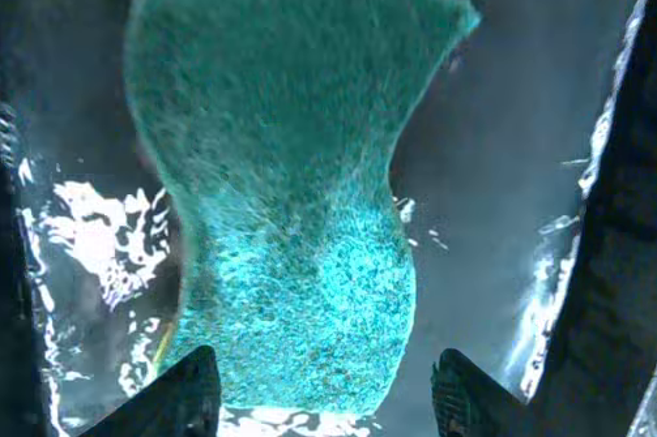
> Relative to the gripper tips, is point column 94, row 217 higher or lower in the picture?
higher
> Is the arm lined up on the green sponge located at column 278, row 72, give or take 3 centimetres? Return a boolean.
false
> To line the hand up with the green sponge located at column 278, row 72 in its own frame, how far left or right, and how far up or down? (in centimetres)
1.2 centimetres left / 5.9 centimetres up
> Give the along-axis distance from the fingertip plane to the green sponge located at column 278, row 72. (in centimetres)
4.2 centimetres
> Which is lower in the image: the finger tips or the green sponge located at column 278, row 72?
the finger tips
